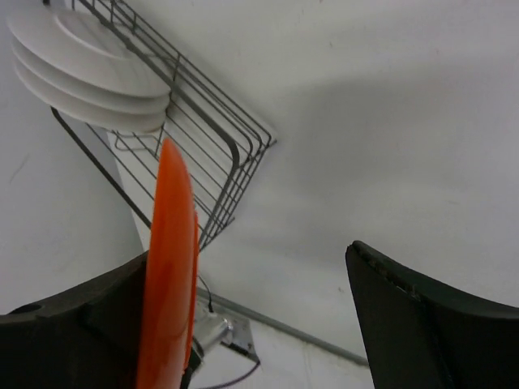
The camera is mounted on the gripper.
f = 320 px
Prompt: How far into the scene is the white plate at x=83, y=111, counting from the camera (centimetres)? Roughly is fine.
Response: 39

Prompt: I need to center on the white plate at x=83, y=111. Shift left or right?
Response: left

